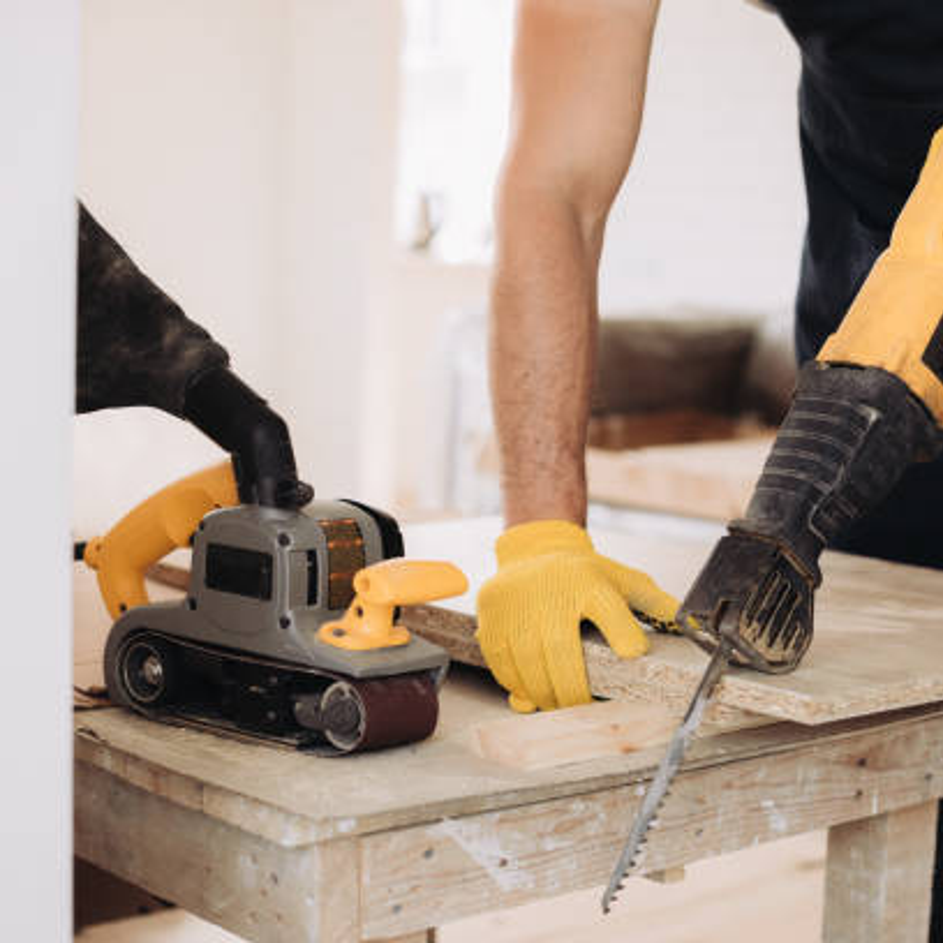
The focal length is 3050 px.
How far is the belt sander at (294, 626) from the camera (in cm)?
195.9
